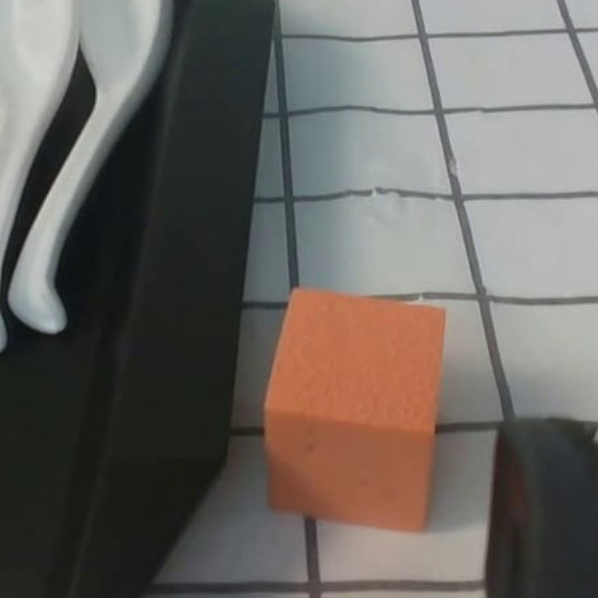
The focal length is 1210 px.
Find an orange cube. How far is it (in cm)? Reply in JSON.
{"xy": [353, 404], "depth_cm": 25.0}
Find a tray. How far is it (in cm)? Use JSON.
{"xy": [177, 250], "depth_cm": 30.3}
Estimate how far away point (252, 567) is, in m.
0.266
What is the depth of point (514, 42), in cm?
41.4
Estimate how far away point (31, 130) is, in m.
0.333
